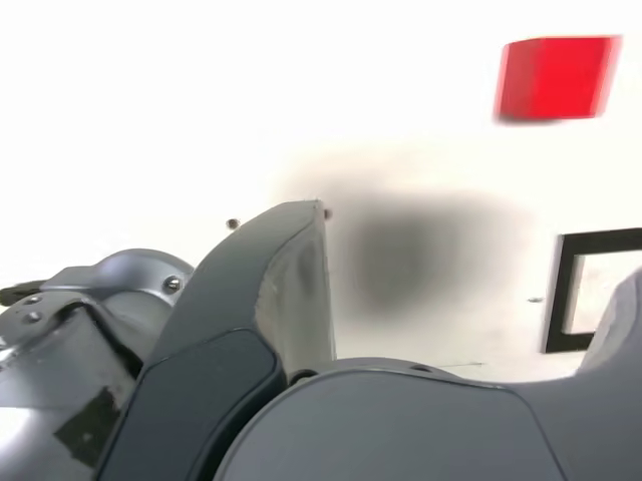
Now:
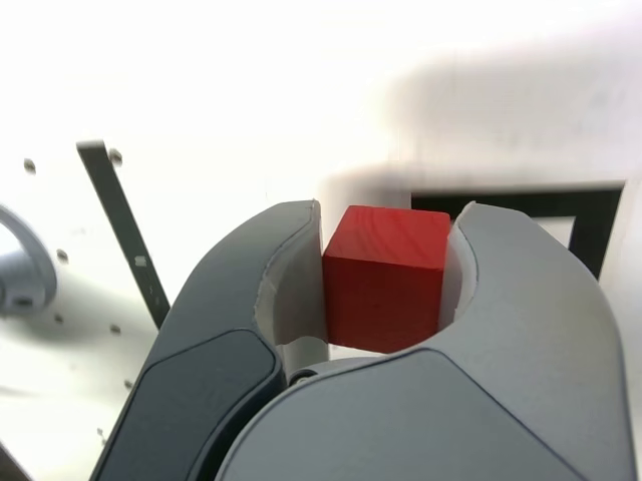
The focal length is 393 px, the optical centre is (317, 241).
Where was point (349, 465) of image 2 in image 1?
out of view
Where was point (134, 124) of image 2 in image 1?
[352, 185]
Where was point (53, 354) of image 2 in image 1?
hidden
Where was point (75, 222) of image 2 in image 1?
hidden
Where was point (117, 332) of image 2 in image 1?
hidden
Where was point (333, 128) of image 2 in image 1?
[514, 187]
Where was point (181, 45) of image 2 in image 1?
[411, 127]
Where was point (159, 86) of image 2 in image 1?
[384, 156]
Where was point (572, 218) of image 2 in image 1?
out of view
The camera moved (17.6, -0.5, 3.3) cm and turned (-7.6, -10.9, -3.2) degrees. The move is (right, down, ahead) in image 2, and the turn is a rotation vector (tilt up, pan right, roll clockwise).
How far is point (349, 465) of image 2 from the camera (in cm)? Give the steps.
Match in image 1: out of view, so can't triangulate
Depth ≈ 5.0 cm
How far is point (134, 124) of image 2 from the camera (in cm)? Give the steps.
Match in image 1: (352, 185)
Lens distortion: small
Corrected for the turn = (352, 185) rotated by (7.6, 10.9, 3.2) degrees = (437, 132)
Disparity in x = 437 − 134 = 303 px
Pixels from centre = 437 − 317 = 120 px
Depth = (focal length × move right − pixels from centre × move ahead) ÷ disparity = (393 × 17.6 − 120 × 3.3) ÷ 303 = (6916.8 − 396) ÷ 303 = 6520.8 ÷ 303 = 21.5 cm
